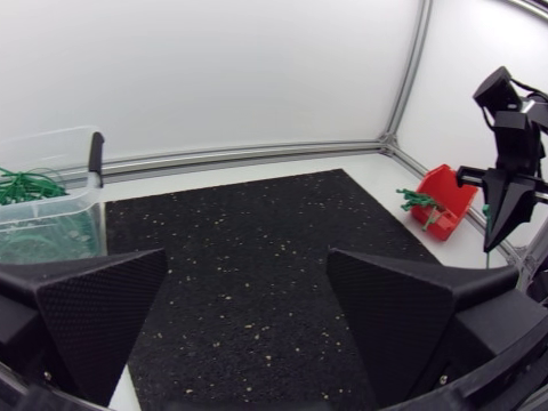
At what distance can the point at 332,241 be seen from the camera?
47.7 centimetres

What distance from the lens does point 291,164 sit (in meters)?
0.696

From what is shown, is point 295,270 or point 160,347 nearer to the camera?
point 160,347

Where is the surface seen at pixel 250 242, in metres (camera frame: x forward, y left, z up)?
(0.431, 0.039, -0.063)

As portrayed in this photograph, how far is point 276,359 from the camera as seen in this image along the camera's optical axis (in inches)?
11.16

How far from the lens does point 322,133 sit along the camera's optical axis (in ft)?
2.566

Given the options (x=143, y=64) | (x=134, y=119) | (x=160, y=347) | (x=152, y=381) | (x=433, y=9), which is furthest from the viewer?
(x=433, y=9)

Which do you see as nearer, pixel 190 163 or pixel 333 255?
pixel 333 255

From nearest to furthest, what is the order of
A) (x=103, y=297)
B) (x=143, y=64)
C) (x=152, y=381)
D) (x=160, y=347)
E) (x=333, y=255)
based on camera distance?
(x=103, y=297) → (x=333, y=255) → (x=152, y=381) → (x=160, y=347) → (x=143, y=64)

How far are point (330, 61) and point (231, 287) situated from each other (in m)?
0.617

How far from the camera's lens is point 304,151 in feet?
2.391

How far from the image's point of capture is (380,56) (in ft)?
2.290

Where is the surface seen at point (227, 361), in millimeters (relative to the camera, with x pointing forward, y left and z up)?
(267, 50, -188)

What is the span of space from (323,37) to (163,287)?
0.665 metres

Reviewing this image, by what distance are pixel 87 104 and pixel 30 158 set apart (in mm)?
183

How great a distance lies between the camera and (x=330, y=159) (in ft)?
2.572

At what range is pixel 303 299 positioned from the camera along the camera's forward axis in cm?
36.3

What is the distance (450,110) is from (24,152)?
1.123 metres

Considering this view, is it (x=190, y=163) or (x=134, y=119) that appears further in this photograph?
(x=190, y=163)

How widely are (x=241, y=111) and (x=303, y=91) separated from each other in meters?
0.185

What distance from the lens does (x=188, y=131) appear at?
559 mm

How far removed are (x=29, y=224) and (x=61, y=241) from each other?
0.048m

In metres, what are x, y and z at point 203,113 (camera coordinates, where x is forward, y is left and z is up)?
(0.548, 0.158, 0.209)
